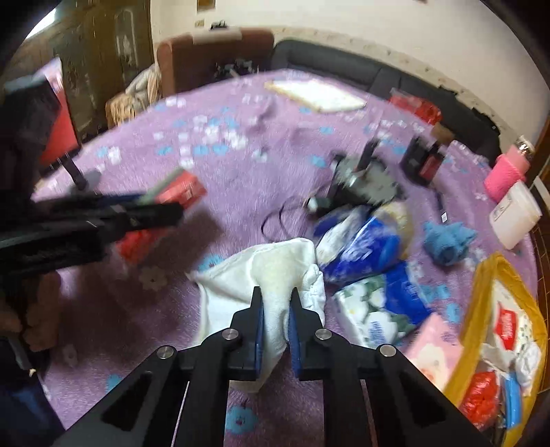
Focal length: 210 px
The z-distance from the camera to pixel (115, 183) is 21 centimeters.
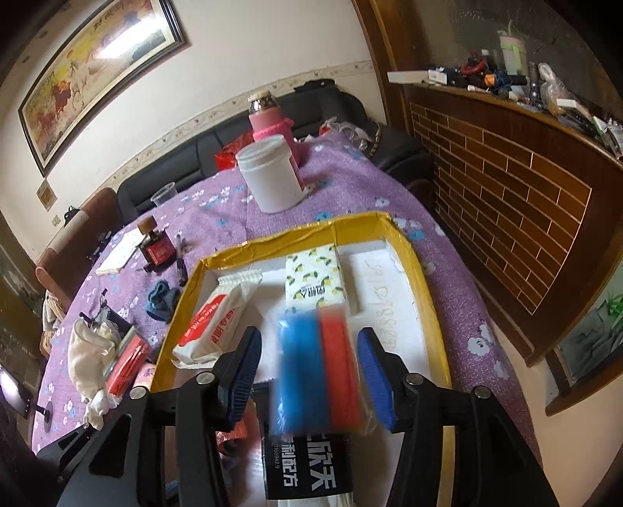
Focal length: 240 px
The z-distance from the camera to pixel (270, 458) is 10 centimeters.
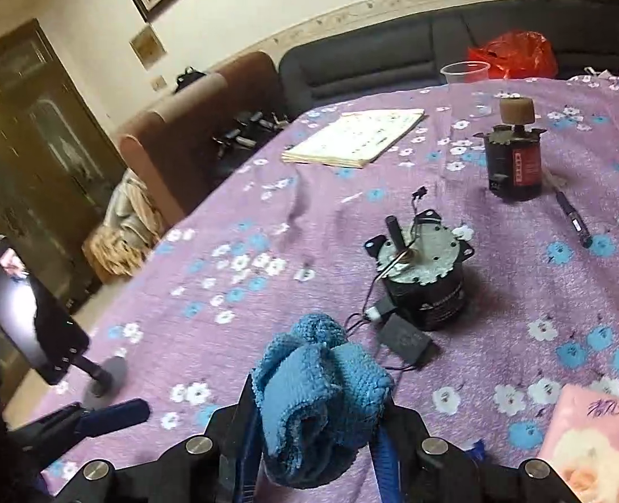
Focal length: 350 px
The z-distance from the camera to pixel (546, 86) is 44 centimeters.
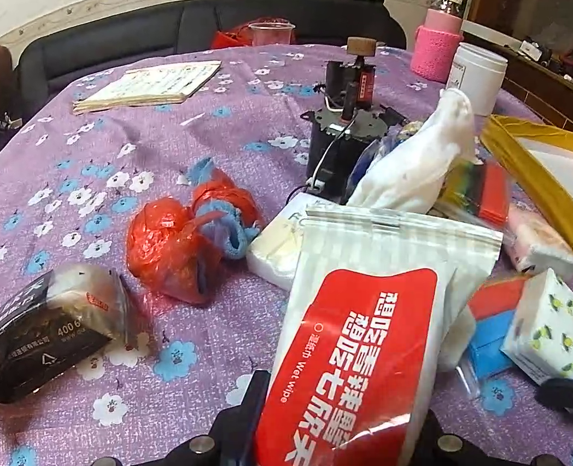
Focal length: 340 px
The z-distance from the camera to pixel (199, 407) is 13 centimeters.
